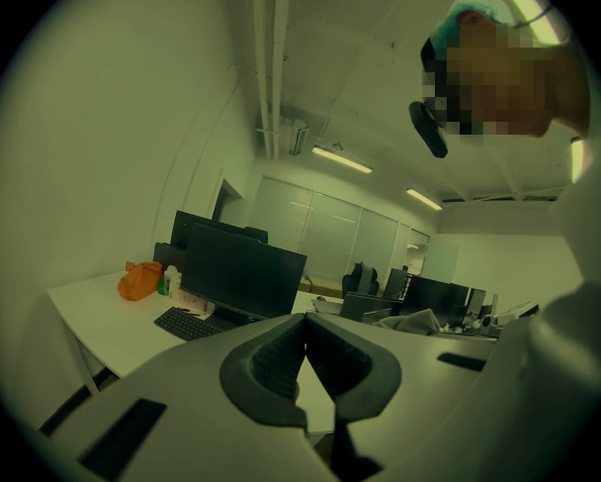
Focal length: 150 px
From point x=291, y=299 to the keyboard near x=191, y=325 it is 0.45 m.
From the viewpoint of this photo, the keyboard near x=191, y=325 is 0.50 m away.
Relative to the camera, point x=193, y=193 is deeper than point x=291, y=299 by 0.69 m.
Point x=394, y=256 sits 3.58 m from the camera.
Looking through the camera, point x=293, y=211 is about 3.20 m away.
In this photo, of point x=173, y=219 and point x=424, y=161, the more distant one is point x=424, y=161.
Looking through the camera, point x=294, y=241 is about 3.23 m away.
